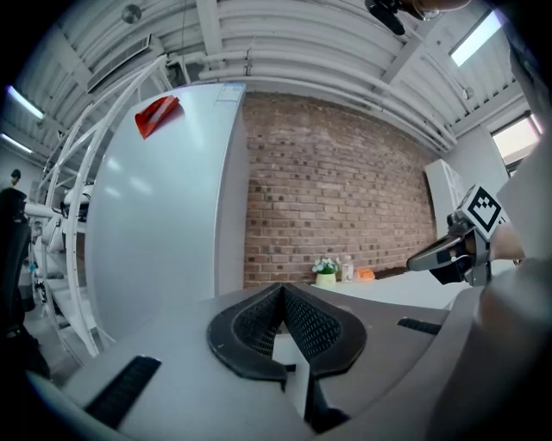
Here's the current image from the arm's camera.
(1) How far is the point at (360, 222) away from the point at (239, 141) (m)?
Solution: 0.981
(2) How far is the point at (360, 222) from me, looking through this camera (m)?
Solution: 0.925
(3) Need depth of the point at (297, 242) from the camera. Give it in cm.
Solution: 85.6
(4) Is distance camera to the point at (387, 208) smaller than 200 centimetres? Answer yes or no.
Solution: yes
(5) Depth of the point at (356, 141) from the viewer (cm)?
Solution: 105.0
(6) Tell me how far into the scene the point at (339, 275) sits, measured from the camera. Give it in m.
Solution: 0.825
